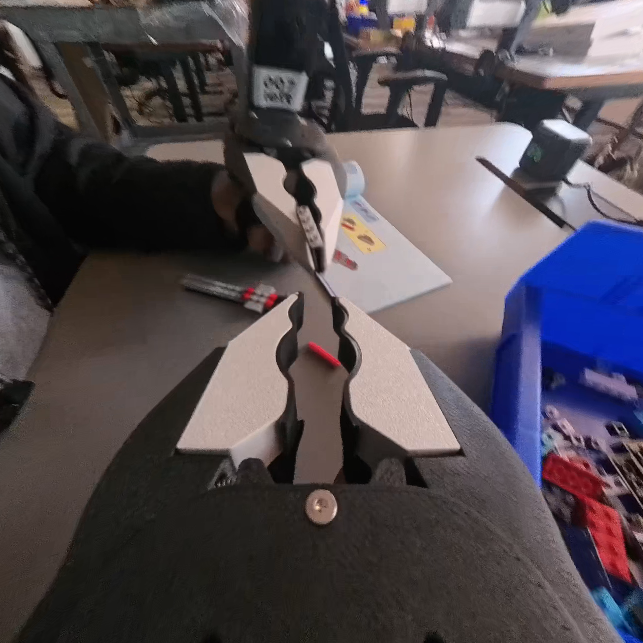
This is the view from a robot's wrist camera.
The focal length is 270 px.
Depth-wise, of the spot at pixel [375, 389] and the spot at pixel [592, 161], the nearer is the spot at pixel [375, 389].
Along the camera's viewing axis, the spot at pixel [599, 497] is 16.2 cm out.
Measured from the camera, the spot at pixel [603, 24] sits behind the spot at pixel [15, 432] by 77.6 cm.
